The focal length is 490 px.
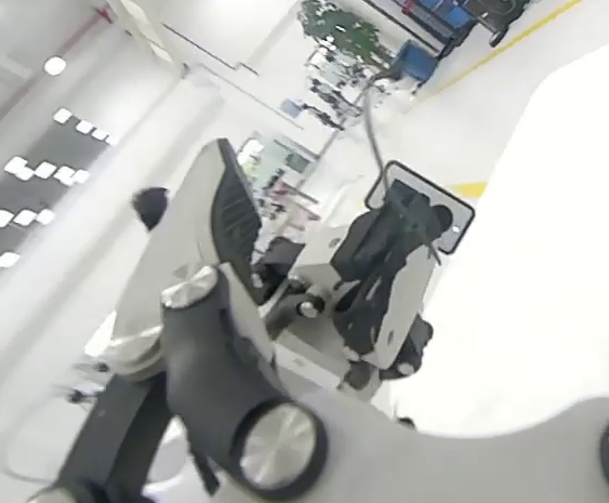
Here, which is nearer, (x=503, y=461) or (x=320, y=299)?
(x=503, y=461)

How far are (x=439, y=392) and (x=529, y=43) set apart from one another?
10.510ft

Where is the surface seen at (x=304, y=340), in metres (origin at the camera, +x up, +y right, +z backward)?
(-0.035, 0.003, -0.232)

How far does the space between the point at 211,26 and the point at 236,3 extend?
47.4 cm

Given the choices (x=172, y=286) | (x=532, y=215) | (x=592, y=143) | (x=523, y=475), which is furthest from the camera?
(x=532, y=215)

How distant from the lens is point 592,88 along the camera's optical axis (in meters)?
0.585

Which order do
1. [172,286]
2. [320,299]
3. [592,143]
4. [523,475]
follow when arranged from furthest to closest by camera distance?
[592,143] > [320,299] > [172,286] > [523,475]

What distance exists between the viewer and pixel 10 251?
25.361ft

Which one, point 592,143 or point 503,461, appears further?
point 592,143

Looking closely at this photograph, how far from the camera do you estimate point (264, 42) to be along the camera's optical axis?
6.915 m

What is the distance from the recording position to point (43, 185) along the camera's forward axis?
25.452ft

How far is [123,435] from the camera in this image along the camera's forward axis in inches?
3.65

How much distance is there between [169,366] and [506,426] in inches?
17.86

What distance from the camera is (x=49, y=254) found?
298.66 inches

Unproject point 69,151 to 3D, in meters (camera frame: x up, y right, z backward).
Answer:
(1.477, -3.006, -7.749)

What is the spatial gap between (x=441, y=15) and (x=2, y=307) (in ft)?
20.350

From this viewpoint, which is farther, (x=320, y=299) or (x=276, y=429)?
(x=320, y=299)

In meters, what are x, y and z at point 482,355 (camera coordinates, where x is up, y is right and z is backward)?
(-0.117, 0.197, -0.556)

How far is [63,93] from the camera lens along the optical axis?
302.88 inches

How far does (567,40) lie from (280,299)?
2.900 m

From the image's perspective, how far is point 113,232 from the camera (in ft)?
24.894

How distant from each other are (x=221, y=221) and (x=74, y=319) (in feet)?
25.834

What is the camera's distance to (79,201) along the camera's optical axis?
7.633 meters
